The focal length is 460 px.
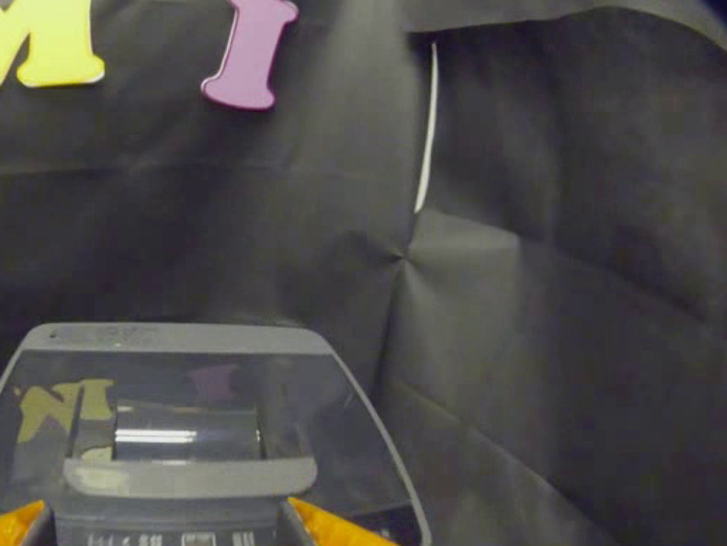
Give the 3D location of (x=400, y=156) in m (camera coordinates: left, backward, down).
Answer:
(-0.088, -0.880, -0.258)

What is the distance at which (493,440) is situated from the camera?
0.74m

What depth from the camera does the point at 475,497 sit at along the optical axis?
74.3 centimetres

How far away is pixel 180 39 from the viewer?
0.68 metres

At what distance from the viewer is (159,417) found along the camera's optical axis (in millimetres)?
407

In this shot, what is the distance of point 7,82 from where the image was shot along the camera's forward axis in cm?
53.5

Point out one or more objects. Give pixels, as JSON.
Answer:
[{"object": "grey handle bar", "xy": [190, 477]}]

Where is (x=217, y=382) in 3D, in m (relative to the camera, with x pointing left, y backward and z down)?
(0.154, -0.460, 0.135)

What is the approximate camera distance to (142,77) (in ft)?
2.20

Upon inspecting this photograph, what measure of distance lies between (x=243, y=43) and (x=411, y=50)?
0.33m

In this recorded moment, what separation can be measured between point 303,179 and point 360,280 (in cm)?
25.2

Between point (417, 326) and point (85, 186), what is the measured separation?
692mm

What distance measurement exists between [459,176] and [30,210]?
78.8cm

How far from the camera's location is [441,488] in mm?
803

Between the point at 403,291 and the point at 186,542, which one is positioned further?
the point at 403,291

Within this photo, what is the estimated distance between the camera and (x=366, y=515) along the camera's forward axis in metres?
0.32

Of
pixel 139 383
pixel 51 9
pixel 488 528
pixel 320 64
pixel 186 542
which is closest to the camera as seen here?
pixel 186 542

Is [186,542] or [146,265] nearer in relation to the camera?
[186,542]
